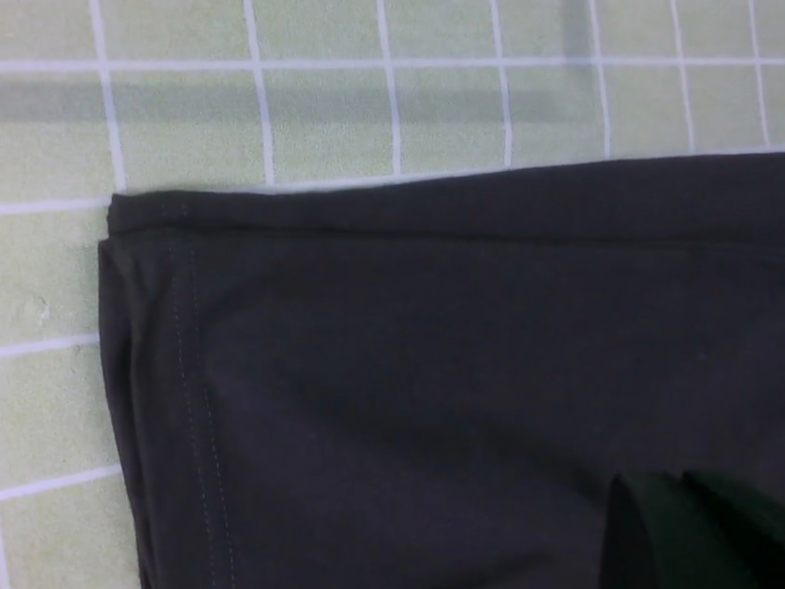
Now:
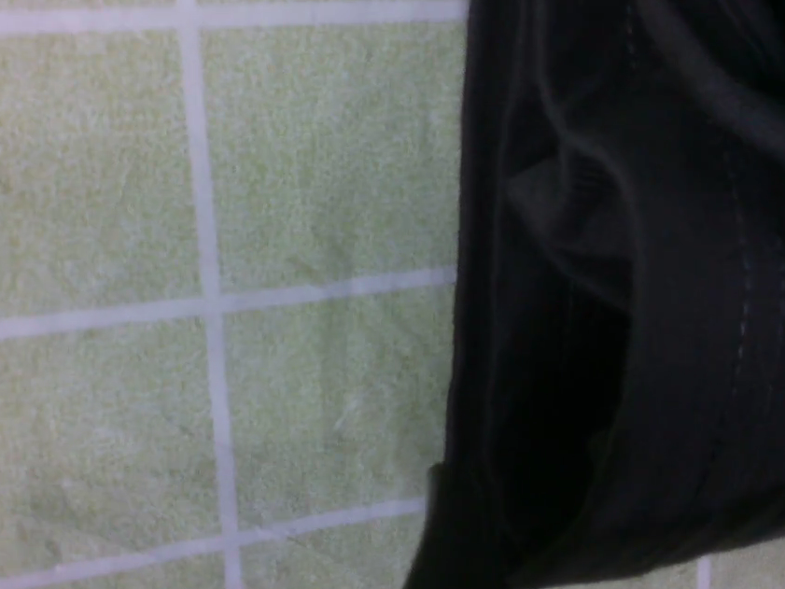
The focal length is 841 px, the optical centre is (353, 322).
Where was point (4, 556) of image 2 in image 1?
out of view
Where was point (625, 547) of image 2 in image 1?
out of view
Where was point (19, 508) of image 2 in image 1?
out of view
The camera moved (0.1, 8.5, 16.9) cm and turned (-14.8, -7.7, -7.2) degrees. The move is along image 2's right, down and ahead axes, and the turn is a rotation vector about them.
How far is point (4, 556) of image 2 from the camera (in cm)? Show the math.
Match in image 1: out of view, so can't triangulate
Estimated depth ≈ 12.7 cm
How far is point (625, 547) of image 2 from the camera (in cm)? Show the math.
Match in image 1: out of view, so can't triangulate
Estimated depth ≈ 11.8 cm
